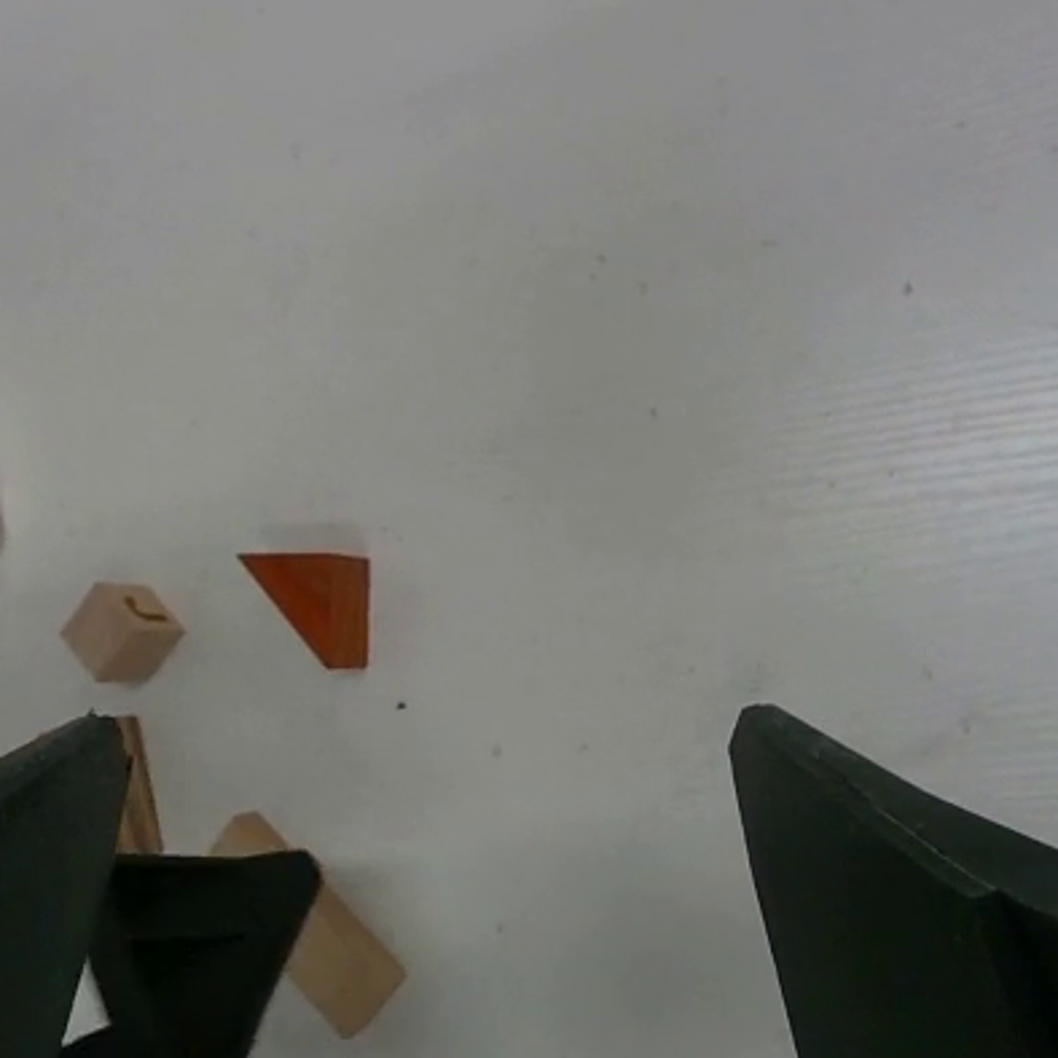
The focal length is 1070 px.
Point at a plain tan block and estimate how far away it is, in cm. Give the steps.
Position in the image: (122, 629)
Edge pixels: (89, 592), (154, 670)
Size in pixels = sqrt((154 - 89)^2 + (670 - 592)^2) = 102 px
Physical size ≈ 4.2 cm
Depth = focal length * physical size / size in pixels = 1070 * 4.2 / 102 = 44.1 cm
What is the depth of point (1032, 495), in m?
0.311
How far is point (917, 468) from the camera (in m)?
0.325
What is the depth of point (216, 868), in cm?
30.1
